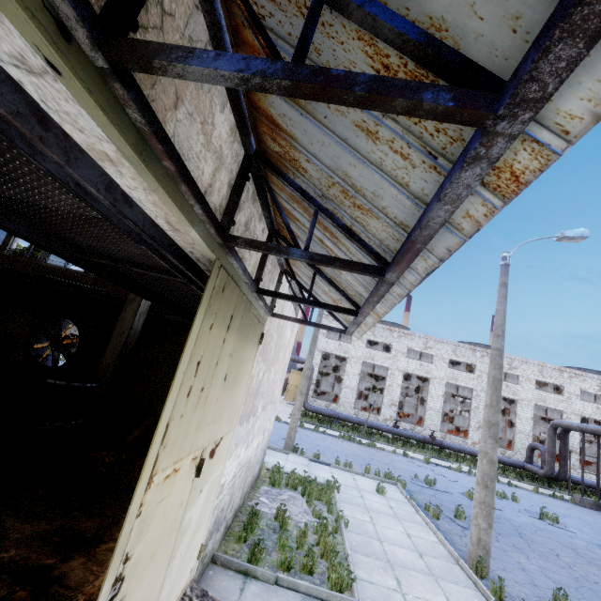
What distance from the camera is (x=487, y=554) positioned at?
25.0 feet

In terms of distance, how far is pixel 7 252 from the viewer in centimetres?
1288

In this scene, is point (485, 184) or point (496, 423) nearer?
point (485, 184)

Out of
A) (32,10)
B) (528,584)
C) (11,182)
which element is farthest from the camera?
(528,584)

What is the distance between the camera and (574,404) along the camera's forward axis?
31078mm

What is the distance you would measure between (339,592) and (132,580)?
4.70 meters

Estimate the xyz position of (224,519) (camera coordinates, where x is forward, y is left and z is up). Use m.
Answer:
(5.81, 1.46, -4.24)

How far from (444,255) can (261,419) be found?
692cm

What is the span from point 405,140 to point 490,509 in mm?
10055

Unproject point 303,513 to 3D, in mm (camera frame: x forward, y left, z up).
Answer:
(8203, -90, -5806)

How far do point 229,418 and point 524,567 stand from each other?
10.3 meters

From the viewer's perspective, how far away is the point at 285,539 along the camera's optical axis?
20.5 ft

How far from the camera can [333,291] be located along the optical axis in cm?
420

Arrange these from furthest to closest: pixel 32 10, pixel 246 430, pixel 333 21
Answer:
pixel 246 430
pixel 333 21
pixel 32 10

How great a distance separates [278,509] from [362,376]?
44773 mm

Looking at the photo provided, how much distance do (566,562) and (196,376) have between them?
14.2 meters

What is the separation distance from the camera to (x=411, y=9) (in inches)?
38.7

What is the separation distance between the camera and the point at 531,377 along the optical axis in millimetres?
31906

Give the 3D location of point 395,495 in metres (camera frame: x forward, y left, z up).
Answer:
(12.09, -3.83, -7.84)

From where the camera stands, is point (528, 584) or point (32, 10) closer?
point (32, 10)

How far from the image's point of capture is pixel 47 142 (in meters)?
1.43

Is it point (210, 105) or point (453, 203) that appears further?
point (210, 105)

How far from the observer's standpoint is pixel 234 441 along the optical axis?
5016mm
